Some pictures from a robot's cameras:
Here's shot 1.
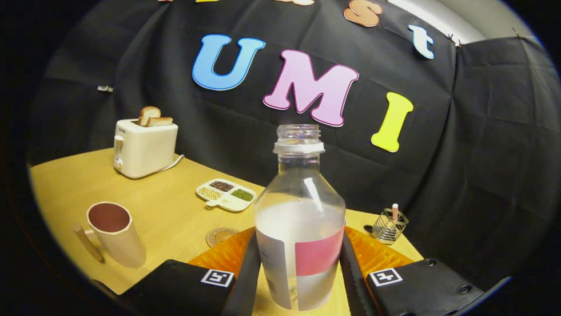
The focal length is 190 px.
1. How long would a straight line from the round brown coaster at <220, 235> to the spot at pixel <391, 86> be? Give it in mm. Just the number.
871
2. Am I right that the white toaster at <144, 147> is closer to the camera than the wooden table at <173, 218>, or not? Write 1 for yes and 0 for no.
0
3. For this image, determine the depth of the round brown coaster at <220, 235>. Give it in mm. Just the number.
307
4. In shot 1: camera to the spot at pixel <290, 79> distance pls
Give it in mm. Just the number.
693
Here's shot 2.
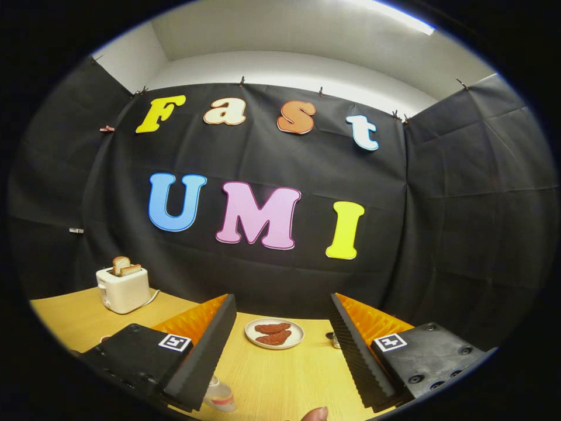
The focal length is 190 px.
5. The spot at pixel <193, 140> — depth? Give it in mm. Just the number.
847
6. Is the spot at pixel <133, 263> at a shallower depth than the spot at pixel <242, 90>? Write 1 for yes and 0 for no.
1
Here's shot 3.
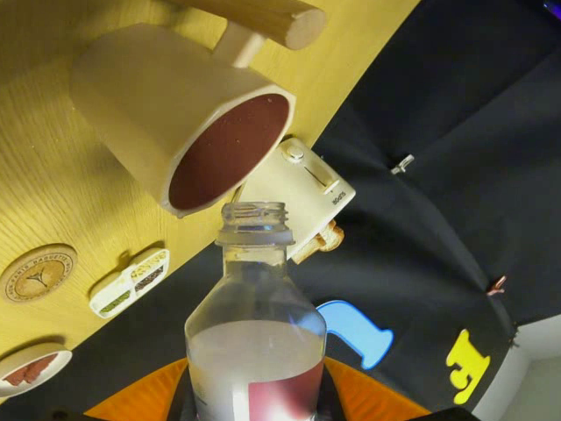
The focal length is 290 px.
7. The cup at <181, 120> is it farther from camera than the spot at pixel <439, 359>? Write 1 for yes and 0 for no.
0
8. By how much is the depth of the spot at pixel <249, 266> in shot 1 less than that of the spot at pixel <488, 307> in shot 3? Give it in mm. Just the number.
957
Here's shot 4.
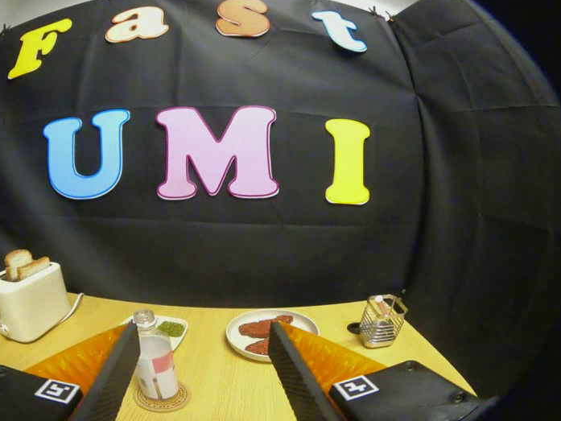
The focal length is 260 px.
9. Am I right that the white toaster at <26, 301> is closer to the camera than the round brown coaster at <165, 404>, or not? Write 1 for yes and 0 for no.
0
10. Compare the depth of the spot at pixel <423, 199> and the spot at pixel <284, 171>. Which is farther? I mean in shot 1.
spot at pixel <423, 199>
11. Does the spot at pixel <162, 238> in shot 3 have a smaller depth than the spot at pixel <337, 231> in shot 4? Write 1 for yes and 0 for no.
1
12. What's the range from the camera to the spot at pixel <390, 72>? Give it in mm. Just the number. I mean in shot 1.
655
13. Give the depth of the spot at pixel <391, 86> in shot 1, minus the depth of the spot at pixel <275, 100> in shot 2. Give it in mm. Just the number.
-225
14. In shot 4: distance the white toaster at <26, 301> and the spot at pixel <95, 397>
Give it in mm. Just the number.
534
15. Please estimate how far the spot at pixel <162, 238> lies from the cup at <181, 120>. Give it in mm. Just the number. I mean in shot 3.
319
